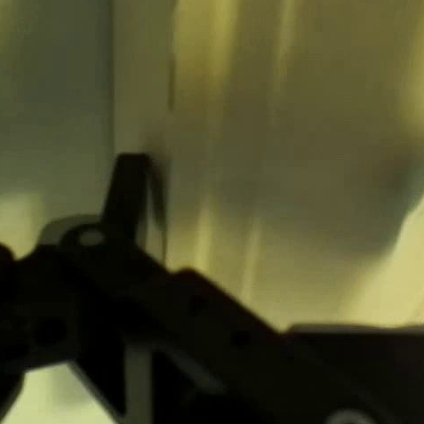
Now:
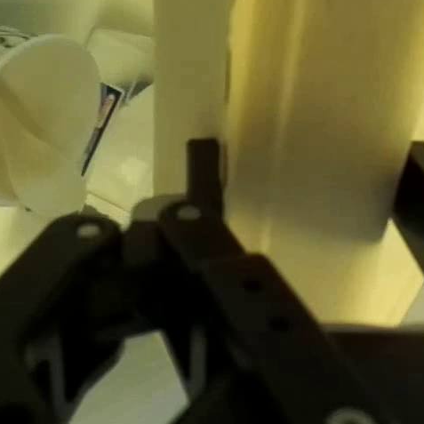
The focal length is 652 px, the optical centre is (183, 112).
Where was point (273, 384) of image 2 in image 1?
on the gripper
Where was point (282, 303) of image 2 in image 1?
on the gripper
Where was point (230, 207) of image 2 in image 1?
moved
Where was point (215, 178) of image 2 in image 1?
on the gripper
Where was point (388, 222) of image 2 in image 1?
moved
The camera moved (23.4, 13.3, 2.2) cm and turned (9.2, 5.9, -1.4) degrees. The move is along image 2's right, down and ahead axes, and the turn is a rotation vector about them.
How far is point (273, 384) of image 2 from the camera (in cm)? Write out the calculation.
Same point in image 1: it moves with the camera, so can't triangulate
Depth ≈ 7.4 cm
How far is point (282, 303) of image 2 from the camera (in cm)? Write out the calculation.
Same point in image 1: it moves with the camera, so can't triangulate
Depth ≈ 9.2 cm
